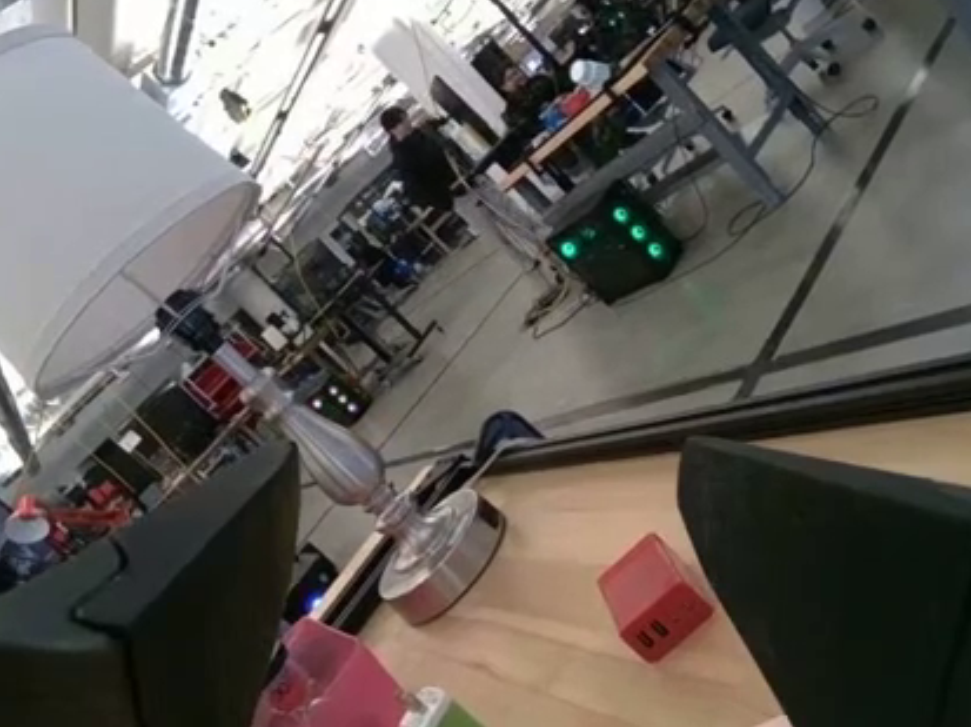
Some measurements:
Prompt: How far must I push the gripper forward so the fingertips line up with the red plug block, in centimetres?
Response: approx. 22 cm

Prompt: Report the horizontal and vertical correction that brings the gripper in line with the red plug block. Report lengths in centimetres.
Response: 11 cm right / 21 cm down

